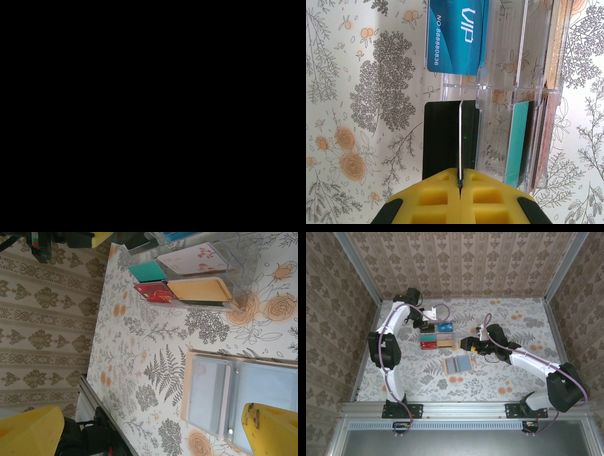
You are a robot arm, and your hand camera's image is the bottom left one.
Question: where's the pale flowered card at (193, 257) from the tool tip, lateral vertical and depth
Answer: right by 0.051 m / up by 0.073 m / forward by 0.163 m

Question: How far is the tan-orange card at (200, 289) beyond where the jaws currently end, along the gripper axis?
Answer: 0.163 m

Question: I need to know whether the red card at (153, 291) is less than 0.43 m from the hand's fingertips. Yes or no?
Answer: yes

